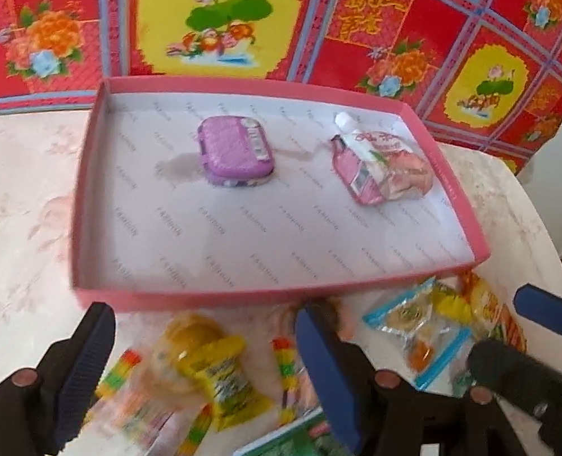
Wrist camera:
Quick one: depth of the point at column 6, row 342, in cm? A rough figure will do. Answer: 13
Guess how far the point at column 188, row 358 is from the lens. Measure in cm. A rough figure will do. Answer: 15
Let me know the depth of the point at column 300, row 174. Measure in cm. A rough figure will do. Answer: 26
